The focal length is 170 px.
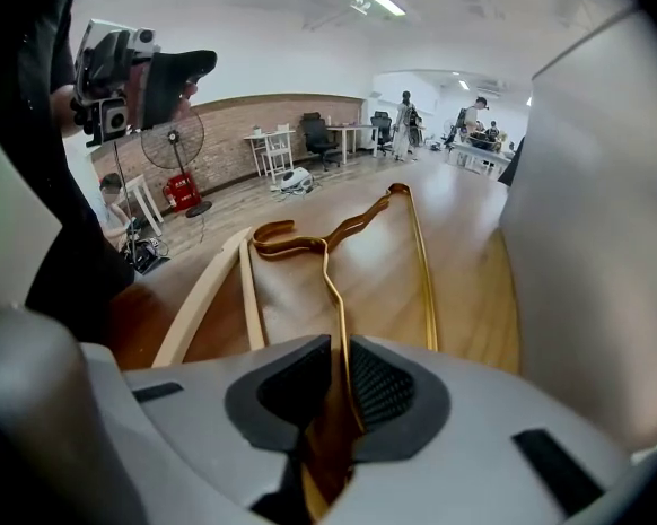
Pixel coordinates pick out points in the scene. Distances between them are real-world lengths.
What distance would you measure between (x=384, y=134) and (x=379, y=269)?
15.587ft

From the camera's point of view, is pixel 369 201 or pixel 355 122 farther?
pixel 355 122

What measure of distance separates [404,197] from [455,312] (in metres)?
0.224

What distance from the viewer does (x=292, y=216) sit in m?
0.238

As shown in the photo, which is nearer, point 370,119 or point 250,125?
point 250,125

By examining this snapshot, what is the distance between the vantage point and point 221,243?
0.206m

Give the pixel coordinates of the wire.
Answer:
[331, 281]

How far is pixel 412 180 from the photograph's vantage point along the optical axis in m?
0.341

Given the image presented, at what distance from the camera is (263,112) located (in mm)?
2249

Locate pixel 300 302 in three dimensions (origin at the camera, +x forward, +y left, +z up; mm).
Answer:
(142, 24, -34)

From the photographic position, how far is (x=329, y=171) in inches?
111.21

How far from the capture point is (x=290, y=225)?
201mm

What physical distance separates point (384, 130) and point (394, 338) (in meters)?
4.745

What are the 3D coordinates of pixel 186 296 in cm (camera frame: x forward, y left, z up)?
(14.8, 14.6, -3.7)

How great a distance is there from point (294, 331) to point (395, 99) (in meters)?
6.045

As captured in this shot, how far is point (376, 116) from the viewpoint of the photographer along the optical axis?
3098mm

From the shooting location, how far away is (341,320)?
0.125 metres

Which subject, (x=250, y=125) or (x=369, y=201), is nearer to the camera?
(x=369, y=201)
